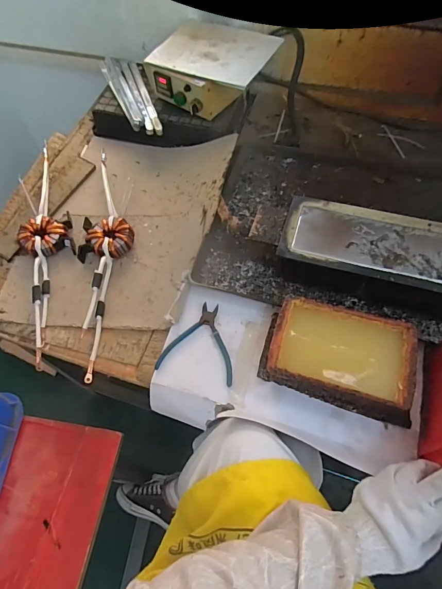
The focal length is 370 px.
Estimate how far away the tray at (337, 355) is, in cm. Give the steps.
Edges: (265, 339), (416, 378)
True span ≈ 23.8 cm
Apparent span = √((416 - 265)² + (378 - 339)²) = 156 px
Depth = focal length · true span / apparent span = 370 · 23.8 / 156 = 56.4 cm
